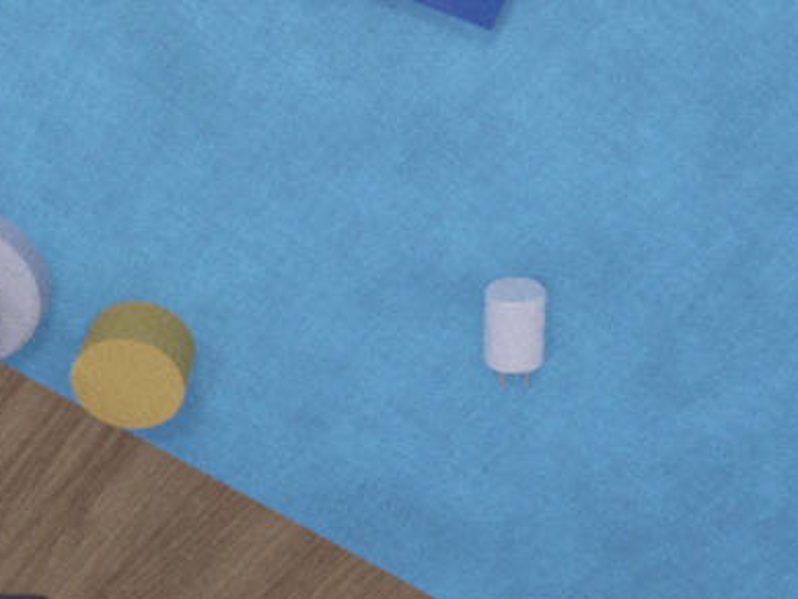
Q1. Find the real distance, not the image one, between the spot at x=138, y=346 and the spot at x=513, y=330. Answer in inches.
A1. 7.6 in

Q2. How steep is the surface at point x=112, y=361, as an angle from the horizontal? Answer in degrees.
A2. 0 deg

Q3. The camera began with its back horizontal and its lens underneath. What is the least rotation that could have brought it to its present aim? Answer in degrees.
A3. 32 deg

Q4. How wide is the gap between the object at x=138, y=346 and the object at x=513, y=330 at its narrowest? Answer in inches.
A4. 6.3 in

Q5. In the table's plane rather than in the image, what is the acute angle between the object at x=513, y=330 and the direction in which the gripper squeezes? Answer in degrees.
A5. 86 deg

